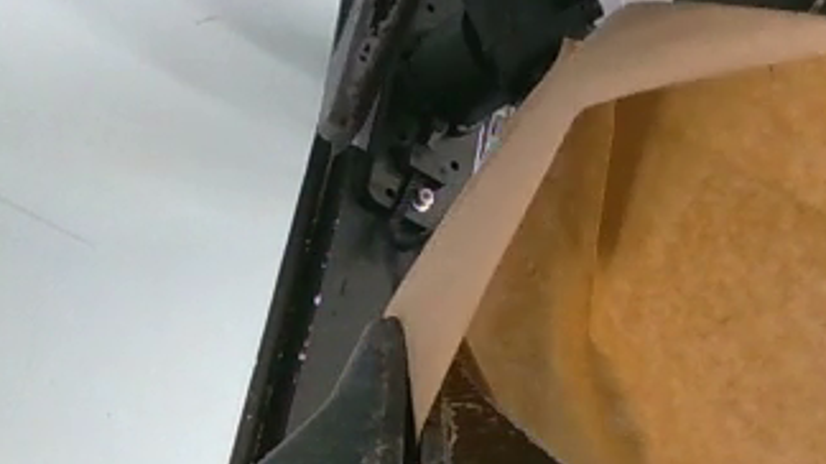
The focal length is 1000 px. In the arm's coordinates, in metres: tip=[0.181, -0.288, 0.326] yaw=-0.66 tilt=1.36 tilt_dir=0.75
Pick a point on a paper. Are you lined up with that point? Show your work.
Paper: pixel (781, 291)
Where the gripper would land if lowered straight down: (417, 339)
Gap right in the picture ≈ 0.019 m
Gap up in the picture ≈ -0.004 m
Picture right, in the arm's axes = (cos(yaw), sin(yaw)) = (cos(-0.66), sin(-0.66)) = (0.790, -0.613)
Picture up, in the arm's axes = (-sin(yaw), cos(yaw)) = (0.613, 0.790)
Move = gap right × picture right + gap up × picture up = 0.019 × (0.790, -0.613) + (-0.004) × (0.613, 0.790) = (0.013, -0.015) m
New position = tip + move = (0.181, -0.288) + (0.013, -0.015) = (0.194, -0.303) m
Distance to move = √(0.013² + (-0.015)²) = 0.01985 m
Lined up (within 0.02 m)? 0.01985 < 0.02, so yes
